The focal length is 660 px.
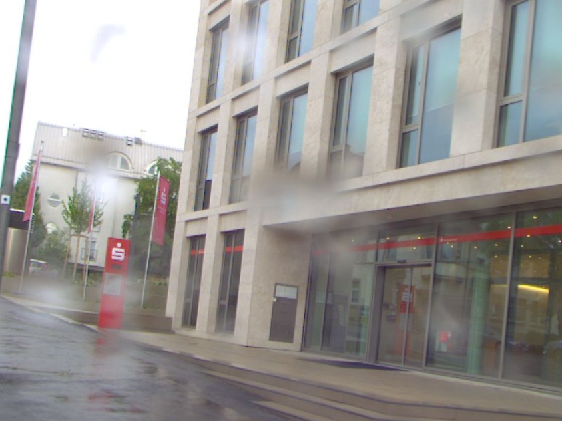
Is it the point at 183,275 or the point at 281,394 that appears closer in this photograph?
the point at 281,394

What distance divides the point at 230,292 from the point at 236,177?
3726mm

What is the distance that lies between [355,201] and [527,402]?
7.61 meters

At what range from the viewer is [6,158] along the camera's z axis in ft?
26.2

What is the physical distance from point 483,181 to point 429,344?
390 centimetres

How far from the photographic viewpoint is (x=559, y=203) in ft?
39.9

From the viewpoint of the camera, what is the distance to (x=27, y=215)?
1099 inches

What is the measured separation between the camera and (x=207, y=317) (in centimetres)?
2147

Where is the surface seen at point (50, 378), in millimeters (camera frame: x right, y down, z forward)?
(-2785, 1953, 7789)

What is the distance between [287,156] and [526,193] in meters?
8.45

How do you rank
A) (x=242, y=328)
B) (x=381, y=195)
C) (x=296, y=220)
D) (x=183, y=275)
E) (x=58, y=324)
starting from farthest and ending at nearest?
(x=183, y=275) > (x=242, y=328) > (x=296, y=220) > (x=58, y=324) > (x=381, y=195)

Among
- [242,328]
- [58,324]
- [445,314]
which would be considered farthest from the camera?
[445,314]

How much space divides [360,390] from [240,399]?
5.11ft

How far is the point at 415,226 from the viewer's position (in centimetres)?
1672

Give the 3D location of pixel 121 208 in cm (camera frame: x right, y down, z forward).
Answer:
(-1603, -12, 6689)

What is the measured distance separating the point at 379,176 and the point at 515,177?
12.2ft

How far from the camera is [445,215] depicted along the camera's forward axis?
14.8m

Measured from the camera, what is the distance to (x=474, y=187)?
12.8 m

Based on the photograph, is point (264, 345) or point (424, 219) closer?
point (424, 219)

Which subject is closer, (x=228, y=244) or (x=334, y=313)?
(x=334, y=313)

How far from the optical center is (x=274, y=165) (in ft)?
65.5

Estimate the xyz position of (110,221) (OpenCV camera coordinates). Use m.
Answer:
(-16.78, 1.17, 65.44)

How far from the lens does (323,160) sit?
57.5 ft
